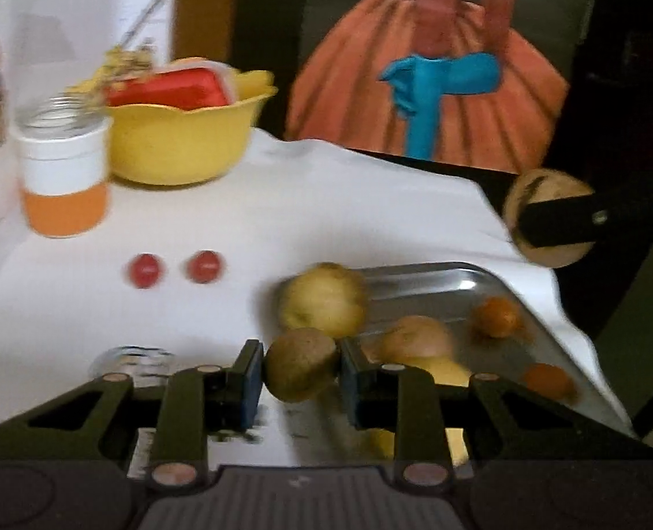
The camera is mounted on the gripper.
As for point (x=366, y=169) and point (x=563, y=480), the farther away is point (x=366, y=169).
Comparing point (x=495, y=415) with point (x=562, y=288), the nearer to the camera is point (x=495, y=415).
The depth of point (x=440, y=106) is 31.3 in.
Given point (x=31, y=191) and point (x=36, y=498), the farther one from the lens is point (x=31, y=191).
